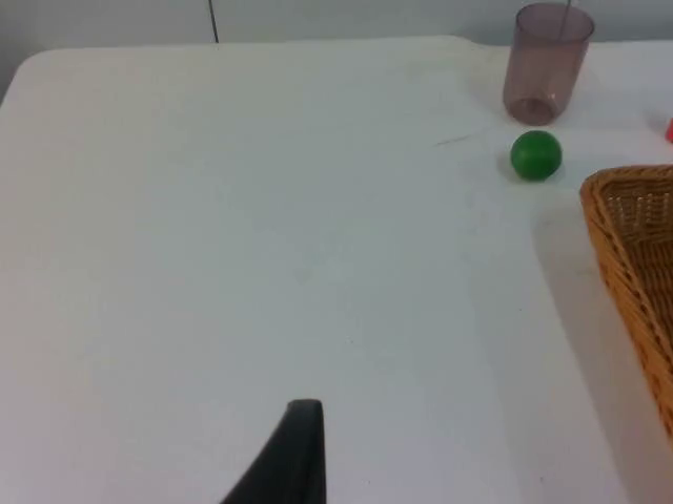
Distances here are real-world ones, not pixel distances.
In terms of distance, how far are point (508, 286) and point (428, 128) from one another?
0.718 feet

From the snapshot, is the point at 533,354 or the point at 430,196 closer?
the point at 533,354

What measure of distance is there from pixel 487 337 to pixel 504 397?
0.167 feet

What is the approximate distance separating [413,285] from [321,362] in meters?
0.104

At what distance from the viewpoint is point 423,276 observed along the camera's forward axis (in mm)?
526

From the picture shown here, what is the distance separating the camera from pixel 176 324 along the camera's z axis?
19.53 inches

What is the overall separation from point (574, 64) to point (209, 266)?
1.264 ft

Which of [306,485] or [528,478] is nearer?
[306,485]

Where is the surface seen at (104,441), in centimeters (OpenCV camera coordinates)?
(-15.6, 11.8, 43.1)

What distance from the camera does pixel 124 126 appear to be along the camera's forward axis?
67.4cm

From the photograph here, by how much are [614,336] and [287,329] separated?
244mm

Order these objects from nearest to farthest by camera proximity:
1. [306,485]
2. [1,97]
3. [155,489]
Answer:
[306,485] < [155,489] < [1,97]

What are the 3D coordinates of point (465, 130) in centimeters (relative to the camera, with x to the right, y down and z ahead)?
(12.7, -13.6, 66.0)

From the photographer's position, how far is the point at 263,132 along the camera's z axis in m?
0.663

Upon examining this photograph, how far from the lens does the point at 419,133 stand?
657 millimetres

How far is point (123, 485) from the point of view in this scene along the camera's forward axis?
41.1 centimetres

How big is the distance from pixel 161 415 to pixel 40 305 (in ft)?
0.491

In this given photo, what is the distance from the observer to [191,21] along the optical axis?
0.777 metres

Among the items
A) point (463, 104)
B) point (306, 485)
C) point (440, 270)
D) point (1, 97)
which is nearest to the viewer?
point (306, 485)

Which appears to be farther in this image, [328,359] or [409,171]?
[409,171]

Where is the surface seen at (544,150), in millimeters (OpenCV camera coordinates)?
(183, -102, 585)

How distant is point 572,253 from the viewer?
541 millimetres

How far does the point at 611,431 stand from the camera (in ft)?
1.415
